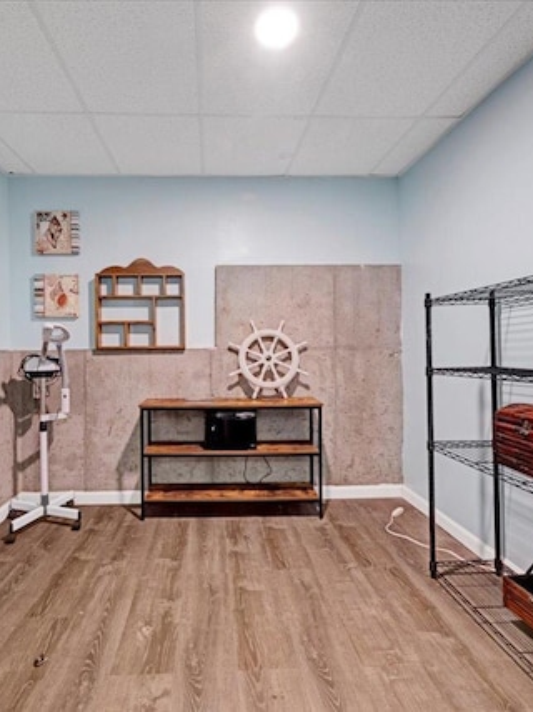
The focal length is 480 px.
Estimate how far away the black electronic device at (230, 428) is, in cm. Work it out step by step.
Edges: (204, 430), (257, 430)
Physical size ≈ 35.0 cm
Size in pixels = 257 − 204 = 53 px
Distance from the camera = focal length × physical size ÷ size in pixels = 480 × 35.0 ÷ 53 = 317.0 cm
